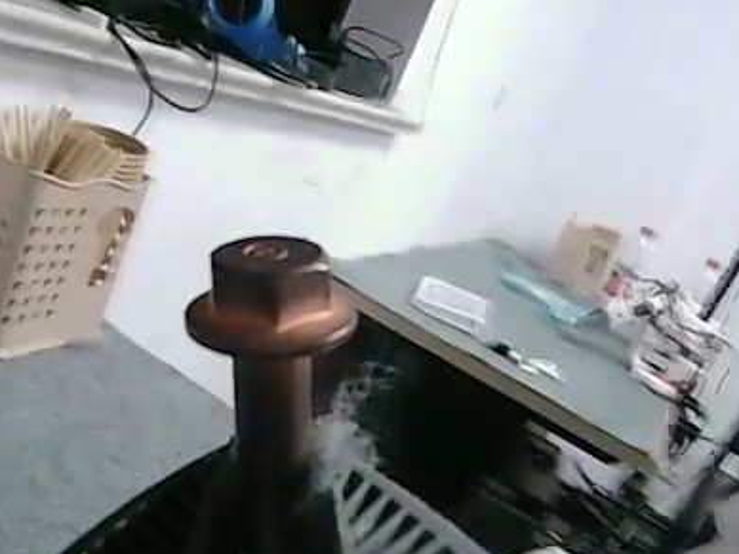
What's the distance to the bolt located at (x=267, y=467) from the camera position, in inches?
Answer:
Around 4 in.
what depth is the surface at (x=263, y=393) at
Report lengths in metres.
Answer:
The camera is 0.11 m from the surface at (x=263, y=393).
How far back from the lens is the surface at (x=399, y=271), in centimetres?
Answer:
It's roughly 152 cm from the lens.
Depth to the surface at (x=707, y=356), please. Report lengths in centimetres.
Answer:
Close to 176 cm.
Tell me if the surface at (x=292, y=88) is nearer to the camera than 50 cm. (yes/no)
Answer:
no
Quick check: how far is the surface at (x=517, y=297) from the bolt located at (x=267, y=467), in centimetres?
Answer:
They're about 162 cm apart.
